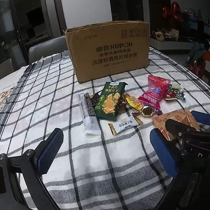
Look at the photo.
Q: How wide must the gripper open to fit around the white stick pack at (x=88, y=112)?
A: Approximately 2.6 centimetres.
